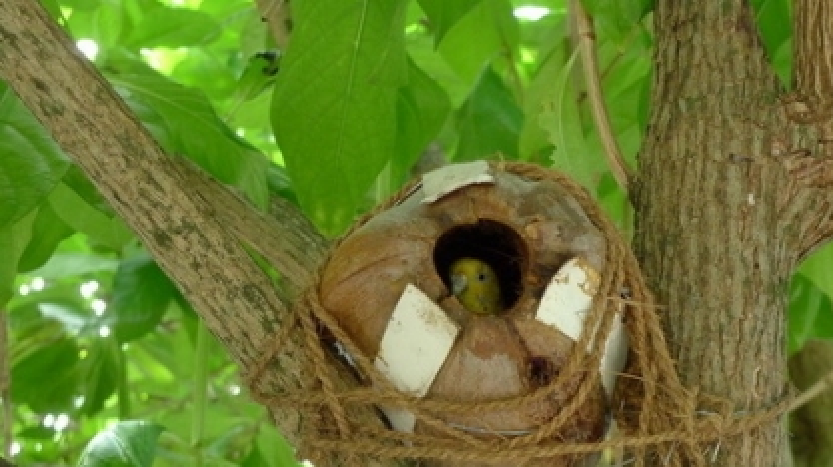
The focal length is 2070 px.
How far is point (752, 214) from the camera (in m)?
0.89
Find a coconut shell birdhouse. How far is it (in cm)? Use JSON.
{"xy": [484, 322], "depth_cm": 81.9}
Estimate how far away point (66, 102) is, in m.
0.87
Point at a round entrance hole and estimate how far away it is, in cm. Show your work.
Location: (484, 250)
Edge pixels: (440, 236), (522, 272)
Size in the image = √((522 − 440)² + (272 − 236)²) = 90 px
Actual size ≈ 3.7 cm
Distance from the camera = focal length × actual size / size in the image = 2070 × 3.7 / 90 = 85.1 cm
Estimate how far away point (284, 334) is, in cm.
85.1
